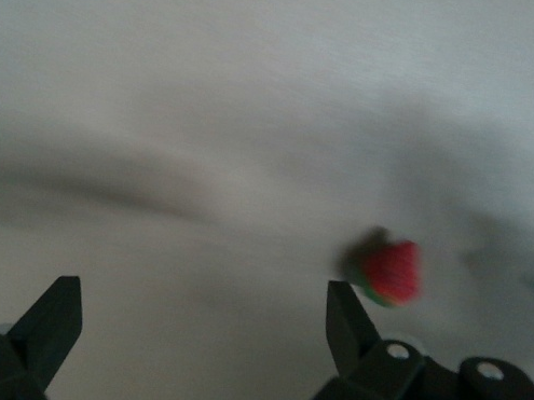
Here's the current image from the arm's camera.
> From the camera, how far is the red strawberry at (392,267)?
About 0.234 m
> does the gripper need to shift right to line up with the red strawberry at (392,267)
Yes
